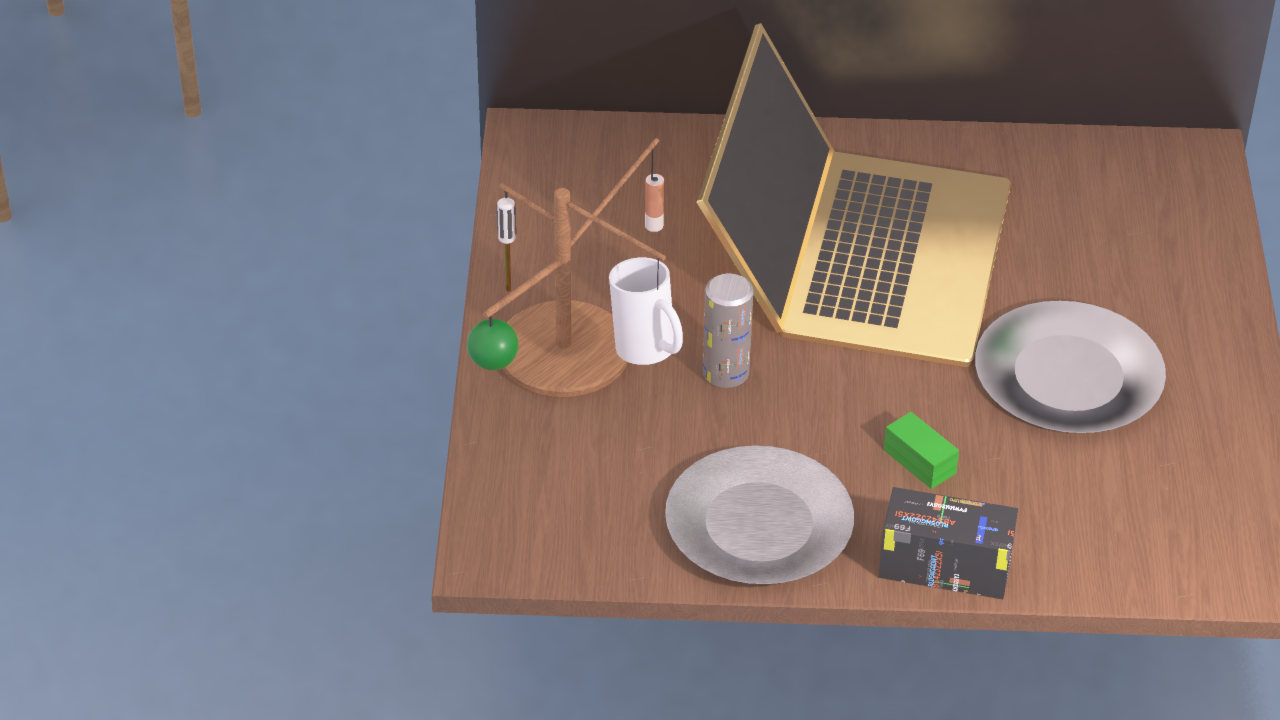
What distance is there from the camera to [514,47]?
11.573ft

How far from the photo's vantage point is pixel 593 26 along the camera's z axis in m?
3.501

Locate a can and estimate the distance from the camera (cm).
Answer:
[727, 330], 316.9 cm

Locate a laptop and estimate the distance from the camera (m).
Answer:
[848,228], 3.416 m

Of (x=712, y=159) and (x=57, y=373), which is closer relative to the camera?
(x=712, y=159)

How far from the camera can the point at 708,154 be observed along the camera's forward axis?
3.533m

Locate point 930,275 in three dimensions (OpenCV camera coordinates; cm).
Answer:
(34.1, -9.9, 335.9)

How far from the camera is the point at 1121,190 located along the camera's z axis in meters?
3.491

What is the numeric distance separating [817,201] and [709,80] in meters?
0.228

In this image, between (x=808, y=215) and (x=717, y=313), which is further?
(x=808, y=215)

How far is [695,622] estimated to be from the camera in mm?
3946

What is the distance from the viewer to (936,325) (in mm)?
3297

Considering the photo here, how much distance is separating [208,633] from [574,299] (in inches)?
35.30

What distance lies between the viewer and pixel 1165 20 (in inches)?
136.44

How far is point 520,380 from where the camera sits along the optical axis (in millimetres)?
3226

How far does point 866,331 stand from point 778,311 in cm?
10.4

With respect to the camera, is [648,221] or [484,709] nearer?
[648,221]

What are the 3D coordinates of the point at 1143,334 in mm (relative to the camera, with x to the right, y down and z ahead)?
(578, -29, 3285)

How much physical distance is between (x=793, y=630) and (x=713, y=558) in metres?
0.927
